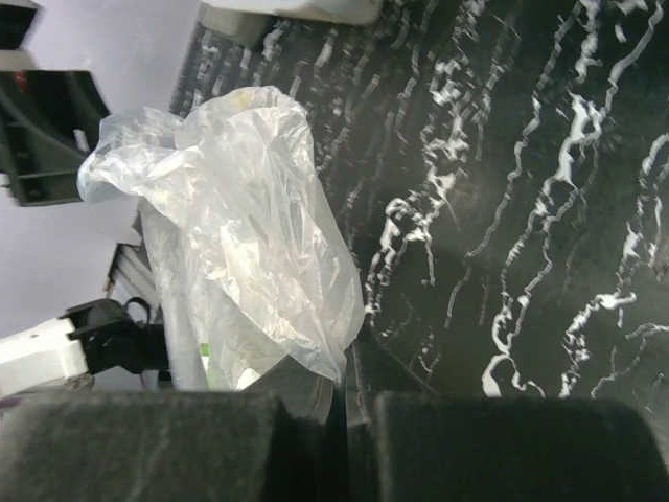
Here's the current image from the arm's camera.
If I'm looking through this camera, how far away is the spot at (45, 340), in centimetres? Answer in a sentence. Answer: Relative to the camera, the spot at (45, 340) sits at a depth of 50.9 centimetres.
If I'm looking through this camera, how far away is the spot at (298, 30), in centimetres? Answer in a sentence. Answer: Relative to the camera, the spot at (298, 30) sits at a depth of 58.3 centimetres.
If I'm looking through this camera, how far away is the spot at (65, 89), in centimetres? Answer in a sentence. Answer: Relative to the camera, the spot at (65, 89) sits at a depth of 38.6 centimetres.
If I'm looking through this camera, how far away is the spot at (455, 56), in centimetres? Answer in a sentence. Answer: Relative to the camera, the spot at (455, 56) sits at a depth of 40.6 centimetres.
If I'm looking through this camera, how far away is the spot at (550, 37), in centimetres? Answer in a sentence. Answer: Relative to the camera, the spot at (550, 37) sits at a depth of 34.7 centimetres.
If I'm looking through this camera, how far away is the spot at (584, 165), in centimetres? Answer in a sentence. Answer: Relative to the camera, the spot at (584, 165) sits at a depth of 31.4 centimetres.
